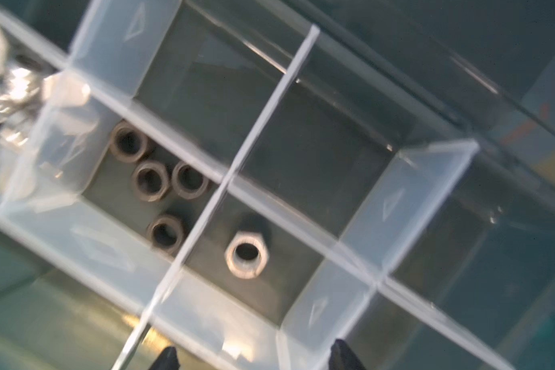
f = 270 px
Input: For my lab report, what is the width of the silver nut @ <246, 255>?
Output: Around 25mm, I'd say.
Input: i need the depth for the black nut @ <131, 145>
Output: It's about 156mm away.
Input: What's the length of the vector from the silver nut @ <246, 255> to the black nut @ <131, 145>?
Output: Somewhere around 90mm.
